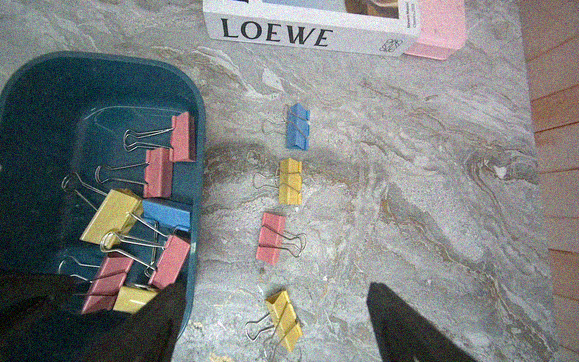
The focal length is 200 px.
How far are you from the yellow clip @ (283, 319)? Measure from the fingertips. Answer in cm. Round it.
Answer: Approx. 16 cm.
